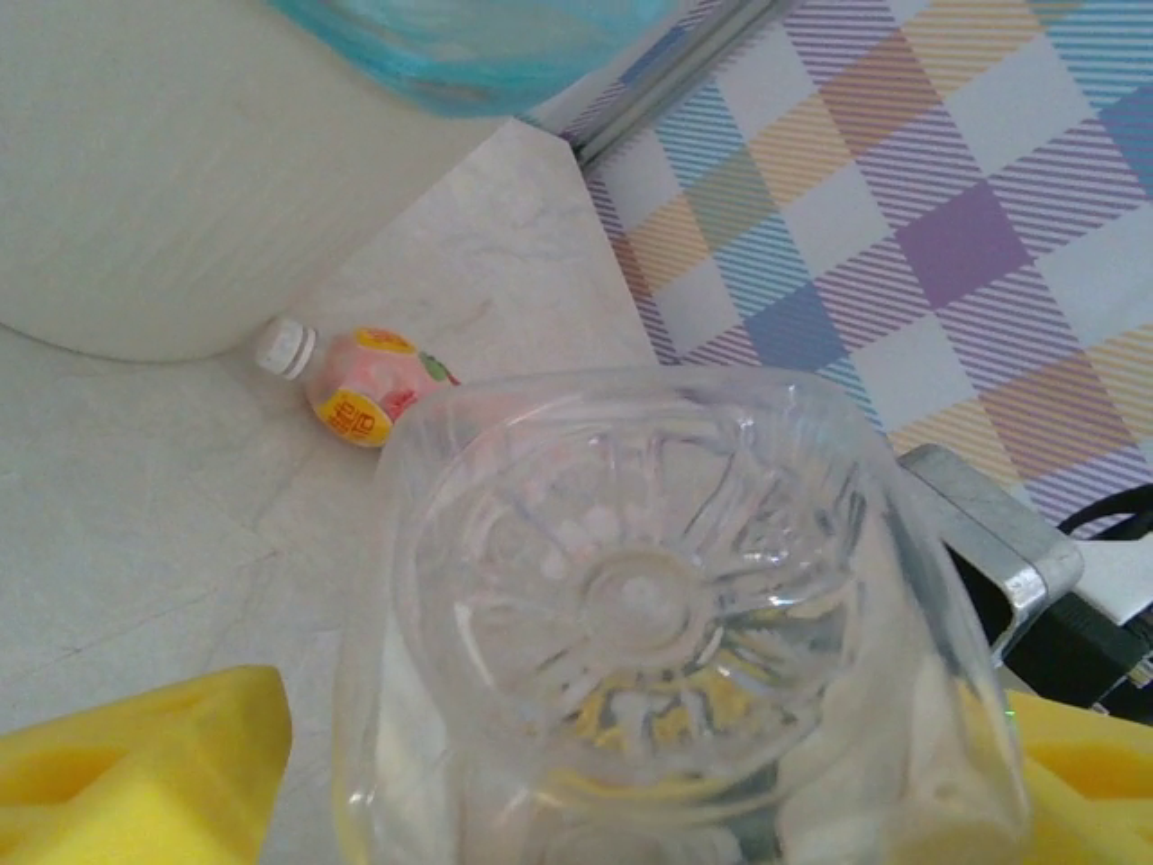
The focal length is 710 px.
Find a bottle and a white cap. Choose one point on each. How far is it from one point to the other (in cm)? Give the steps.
Bottle: pixel (363, 377), depth ≈ 37.8 cm
White cap: pixel (285, 343), depth ≈ 36.9 cm
Offset across the image ≈ 4.2 cm
Depth offset = 37.8 − 36.9 = 0.9 cm
Total distance = √(offset across the image² + depth offset²) = √(4.2² + 0.9²) = 4.3 cm
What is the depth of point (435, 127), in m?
0.243
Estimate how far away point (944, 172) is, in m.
0.658
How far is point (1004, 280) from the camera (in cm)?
63.3
